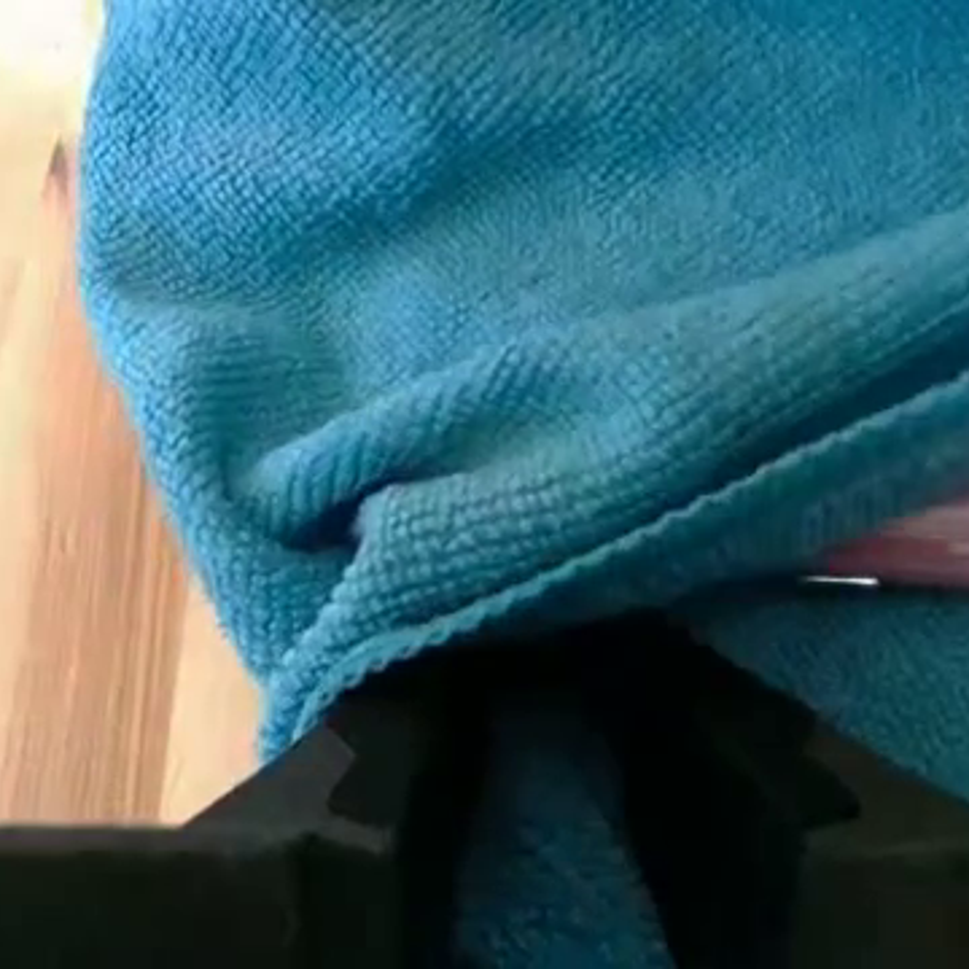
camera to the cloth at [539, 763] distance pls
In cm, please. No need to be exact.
Approx. 10 cm.
